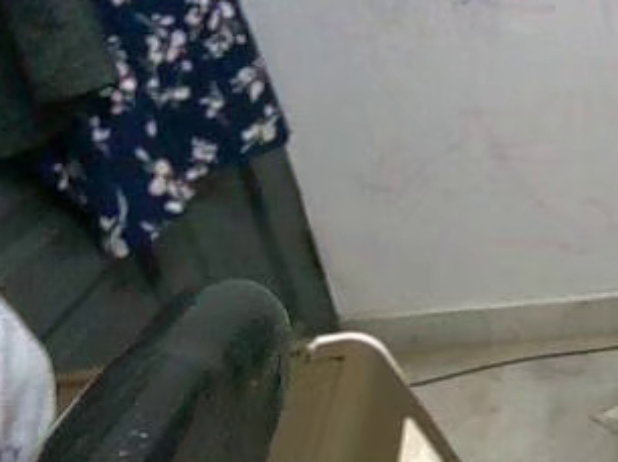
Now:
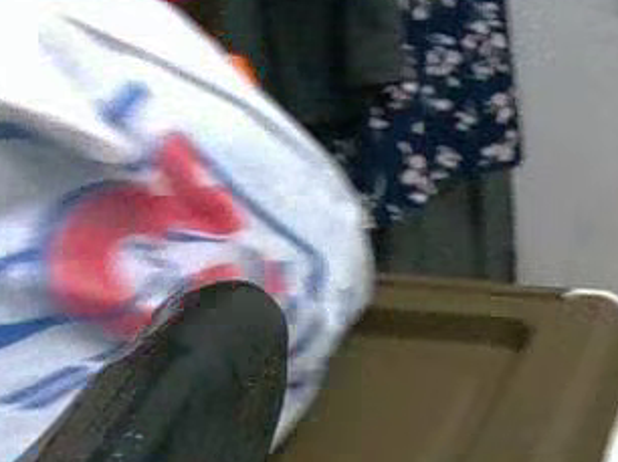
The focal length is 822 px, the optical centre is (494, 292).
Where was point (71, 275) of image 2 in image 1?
out of view
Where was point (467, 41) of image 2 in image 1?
[190, 16]
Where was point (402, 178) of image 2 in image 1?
[151, 189]
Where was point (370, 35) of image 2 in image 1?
[50, 37]
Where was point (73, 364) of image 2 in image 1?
out of view
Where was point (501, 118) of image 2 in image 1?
[254, 94]
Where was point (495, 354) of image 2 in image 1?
hidden
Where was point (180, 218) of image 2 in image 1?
out of view
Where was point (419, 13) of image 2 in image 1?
out of view
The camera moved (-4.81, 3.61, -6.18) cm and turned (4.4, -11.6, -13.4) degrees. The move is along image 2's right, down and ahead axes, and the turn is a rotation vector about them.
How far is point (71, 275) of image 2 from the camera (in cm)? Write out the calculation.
Same point in image 1: out of view, so can't triangulate
Estimated depth: about 22.4 cm
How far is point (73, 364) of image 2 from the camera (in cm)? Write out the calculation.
Same point in image 1: out of view, so can't triangulate
Estimated depth: about 22.7 cm
